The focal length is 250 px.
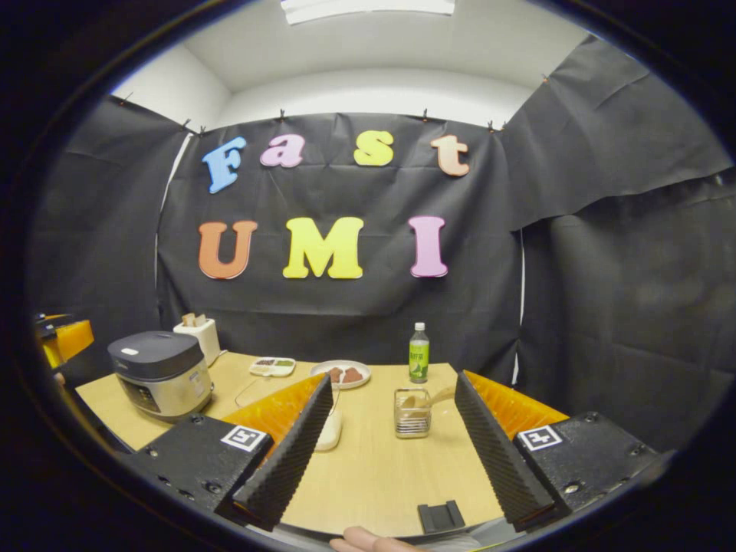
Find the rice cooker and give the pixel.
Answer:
(161, 373)

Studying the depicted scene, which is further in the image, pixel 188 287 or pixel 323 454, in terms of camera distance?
pixel 188 287

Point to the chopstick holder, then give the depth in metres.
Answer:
(412, 412), 0.406 metres

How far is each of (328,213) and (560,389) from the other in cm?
125.9

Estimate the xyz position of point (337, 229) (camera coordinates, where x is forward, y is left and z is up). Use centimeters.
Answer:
(106.3, 13.6, 23.2)

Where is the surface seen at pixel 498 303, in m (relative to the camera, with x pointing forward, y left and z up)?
(0.990, -0.588, -0.143)

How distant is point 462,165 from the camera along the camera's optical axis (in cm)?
103.7

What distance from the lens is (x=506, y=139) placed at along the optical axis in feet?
3.103

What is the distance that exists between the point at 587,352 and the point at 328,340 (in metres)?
1.007

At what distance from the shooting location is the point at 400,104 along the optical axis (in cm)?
106.4

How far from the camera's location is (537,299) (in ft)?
2.739

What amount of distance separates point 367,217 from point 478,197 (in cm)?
53.6

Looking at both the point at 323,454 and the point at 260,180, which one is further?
the point at 260,180

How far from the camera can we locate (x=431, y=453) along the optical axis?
33.0cm

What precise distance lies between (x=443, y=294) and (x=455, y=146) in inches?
34.02

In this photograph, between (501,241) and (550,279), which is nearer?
(550,279)

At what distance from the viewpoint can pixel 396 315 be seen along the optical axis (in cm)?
104.1

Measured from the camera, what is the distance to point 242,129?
0.992 m

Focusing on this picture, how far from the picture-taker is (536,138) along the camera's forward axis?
2.265 ft

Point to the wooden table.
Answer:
(376, 468)
